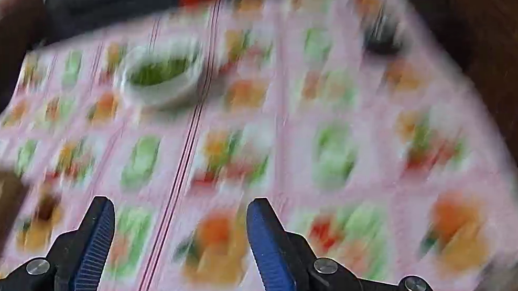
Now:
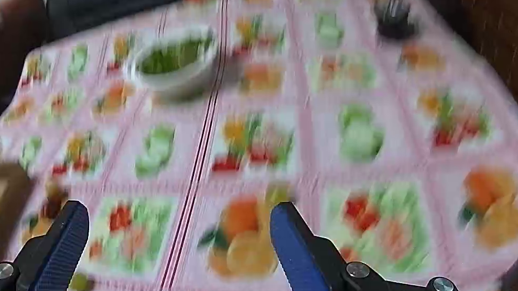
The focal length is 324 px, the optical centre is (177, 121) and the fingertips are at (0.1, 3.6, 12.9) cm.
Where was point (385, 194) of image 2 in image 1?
[351, 217]
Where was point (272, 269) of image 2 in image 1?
[238, 280]
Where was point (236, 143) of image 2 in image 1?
[215, 159]
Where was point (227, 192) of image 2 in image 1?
[203, 206]
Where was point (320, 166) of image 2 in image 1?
[292, 185]
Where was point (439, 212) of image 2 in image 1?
[402, 238]
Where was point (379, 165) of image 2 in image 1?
[349, 187]
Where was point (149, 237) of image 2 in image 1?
[130, 245]
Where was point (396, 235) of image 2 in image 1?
[357, 256]
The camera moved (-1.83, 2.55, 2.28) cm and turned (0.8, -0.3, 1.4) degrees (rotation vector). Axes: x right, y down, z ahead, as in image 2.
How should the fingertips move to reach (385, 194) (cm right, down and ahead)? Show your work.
In image 1: (351, 217)
Lens distortion: too large to triangulate
Depth by eye ≈ 24.8 cm
Right of the camera ≈ 19.2 cm
Down from the camera ≈ 6.8 cm
From the fingertips = (right, down, depth) - fingertips = (19.2, 6.8, 24.8) - (0.1, 3.6, 12.9) = (19.1, 3.2, 11.9) cm
Would closing now pinch that exact spot? no
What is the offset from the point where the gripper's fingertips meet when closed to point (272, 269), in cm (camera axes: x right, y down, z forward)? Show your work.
In image 1: (238, 280)
Lens distortion: too large to triangulate
Depth by eye ≈ 24.3 cm
Right of the camera ≈ 8.0 cm
Down from the camera ≈ 12.5 cm
From the fingertips = (right, down, depth) - fingertips = (8.0, 12.5, 24.3) - (0.1, 3.6, 12.9) = (7.9, 8.9, 11.4) cm
Would closing now pinch that exact spot? no
